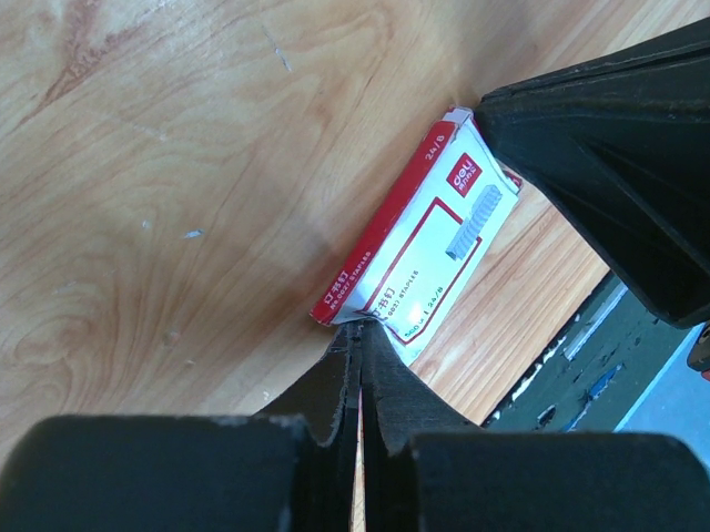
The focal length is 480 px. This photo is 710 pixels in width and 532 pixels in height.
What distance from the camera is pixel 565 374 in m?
0.240

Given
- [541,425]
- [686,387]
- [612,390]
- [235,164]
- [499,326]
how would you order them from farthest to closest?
[686,387]
[612,390]
[541,425]
[499,326]
[235,164]

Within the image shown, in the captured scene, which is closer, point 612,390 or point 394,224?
point 394,224

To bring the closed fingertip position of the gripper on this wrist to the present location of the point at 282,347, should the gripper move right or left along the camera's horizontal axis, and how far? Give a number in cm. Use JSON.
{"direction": "left", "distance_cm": 2.3}

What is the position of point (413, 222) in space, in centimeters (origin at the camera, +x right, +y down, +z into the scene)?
(1.7, -1.3, 13.9)

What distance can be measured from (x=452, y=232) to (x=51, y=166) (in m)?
0.104

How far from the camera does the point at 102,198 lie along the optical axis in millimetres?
102

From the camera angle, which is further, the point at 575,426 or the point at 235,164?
the point at 575,426

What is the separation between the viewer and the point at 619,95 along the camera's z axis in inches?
3.94

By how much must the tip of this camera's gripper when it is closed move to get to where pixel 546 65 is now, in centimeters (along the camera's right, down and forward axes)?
(6.2, -8.5, 0.8)

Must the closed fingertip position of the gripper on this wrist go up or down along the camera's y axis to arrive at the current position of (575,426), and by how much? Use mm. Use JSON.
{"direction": "down", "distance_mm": 69}

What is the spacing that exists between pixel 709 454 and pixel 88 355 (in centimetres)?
57.8

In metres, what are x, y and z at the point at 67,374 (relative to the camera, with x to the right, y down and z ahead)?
(-0.067, 0.025, 0.111)

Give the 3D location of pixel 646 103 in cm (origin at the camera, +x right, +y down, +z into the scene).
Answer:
(5.7, -3.2, 9.3)

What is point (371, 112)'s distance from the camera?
12.9 cm

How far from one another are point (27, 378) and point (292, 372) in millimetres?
68

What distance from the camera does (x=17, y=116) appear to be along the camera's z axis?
0.090m

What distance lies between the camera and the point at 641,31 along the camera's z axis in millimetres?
178

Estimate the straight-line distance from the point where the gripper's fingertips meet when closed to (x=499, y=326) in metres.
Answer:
0.076

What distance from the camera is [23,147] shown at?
9.2 cm

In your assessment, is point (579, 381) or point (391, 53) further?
point (579, 381)

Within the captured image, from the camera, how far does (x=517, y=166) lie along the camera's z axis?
140 mm

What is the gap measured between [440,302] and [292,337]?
0.048 metres

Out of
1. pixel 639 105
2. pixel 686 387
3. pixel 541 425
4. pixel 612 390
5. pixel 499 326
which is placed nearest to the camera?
pixel 639 105

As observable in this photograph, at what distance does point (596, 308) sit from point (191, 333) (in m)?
0.194

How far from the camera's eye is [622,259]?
12.7 centimetres

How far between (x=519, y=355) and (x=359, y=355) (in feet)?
0.420
